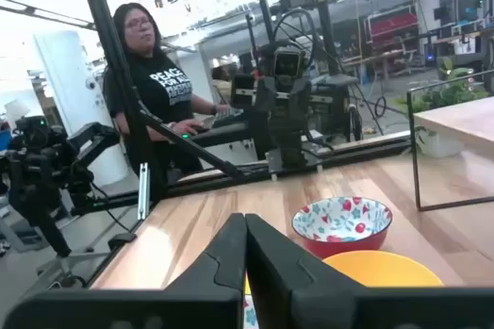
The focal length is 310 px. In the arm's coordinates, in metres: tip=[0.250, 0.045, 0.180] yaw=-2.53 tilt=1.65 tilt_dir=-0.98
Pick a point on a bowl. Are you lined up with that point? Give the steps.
Bowl: at (341, 224)
Where the gripper would land if lowered vertically: below the image
Error right in the image ≈ 0.139 m
Error up in the image ≈ 0.299 m
Image right, in the arm's axes = (cos(yaw), sin(yaw)) = (cos(-2.53), sin(-2.53)) = (-0.819, -0.574)
Image up, in the arm's axes = (-sin(yaw), cos(yaw)) = (0.574, -0.819)
Move = error right × image right + error up × image up = 0.139 × (-0.819, -0.574) + 0.299 × (0.574, -0.819) = (0.058, -0.325) m
New position = tip + move = (0.250, 0.045) + (0.058, -0.325) = (0.308, -0.280) m
Distance to move = √(0.058² + (-0.325)²) = 0.330 m
Lined up (within 0.02 m)? 0.330 ≥ 0.02, so no
